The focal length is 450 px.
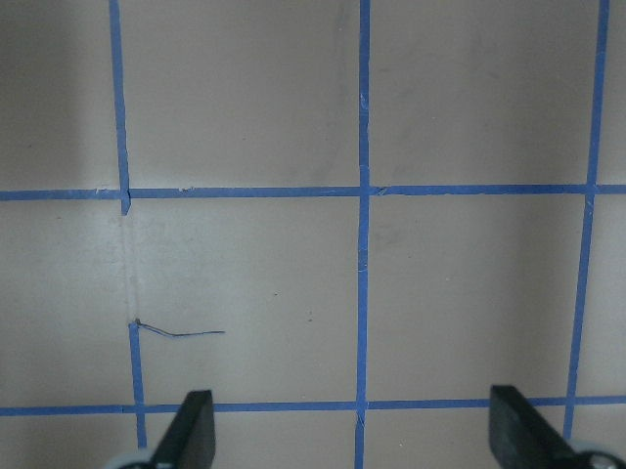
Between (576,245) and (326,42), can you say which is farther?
(576,245)

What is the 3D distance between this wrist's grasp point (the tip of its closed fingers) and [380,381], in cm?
36.6

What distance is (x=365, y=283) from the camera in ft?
1.595

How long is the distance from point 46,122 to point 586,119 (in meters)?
0.548

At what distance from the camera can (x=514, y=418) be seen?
12.7 centimetres

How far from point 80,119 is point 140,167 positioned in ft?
0.243

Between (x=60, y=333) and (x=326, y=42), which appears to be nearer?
(x=326, y=42)

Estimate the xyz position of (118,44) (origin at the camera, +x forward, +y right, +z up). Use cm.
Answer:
(44.1, -19.5, 18.3)

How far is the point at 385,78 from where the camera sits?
45.2 centimetres

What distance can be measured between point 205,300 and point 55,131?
0.750ft

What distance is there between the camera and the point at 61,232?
18.47 inches

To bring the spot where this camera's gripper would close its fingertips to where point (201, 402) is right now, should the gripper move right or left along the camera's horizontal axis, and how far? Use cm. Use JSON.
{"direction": "left", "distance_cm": 4.6}

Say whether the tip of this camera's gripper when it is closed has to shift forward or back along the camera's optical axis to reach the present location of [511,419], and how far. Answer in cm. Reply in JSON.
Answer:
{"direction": "back", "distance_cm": 3.1}

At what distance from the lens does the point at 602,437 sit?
20.55 inches

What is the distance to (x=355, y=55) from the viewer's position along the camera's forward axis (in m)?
0.448

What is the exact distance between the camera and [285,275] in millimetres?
482

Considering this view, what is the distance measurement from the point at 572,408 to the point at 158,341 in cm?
47.3

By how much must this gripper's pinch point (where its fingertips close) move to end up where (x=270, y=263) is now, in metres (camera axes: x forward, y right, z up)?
(0.320, -0.062, 0.026)

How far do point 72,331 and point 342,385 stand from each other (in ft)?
0.982

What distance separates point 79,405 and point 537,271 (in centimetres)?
52.4

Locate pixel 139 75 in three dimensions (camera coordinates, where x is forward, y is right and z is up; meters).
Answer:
(0.446, -0.177, 0.154)

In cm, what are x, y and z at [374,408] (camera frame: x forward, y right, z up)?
(51.0, 6.2, -20.1)

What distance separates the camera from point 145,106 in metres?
0.451

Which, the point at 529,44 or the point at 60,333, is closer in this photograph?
the point at 529,44

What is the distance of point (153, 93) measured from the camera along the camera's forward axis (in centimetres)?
44.9
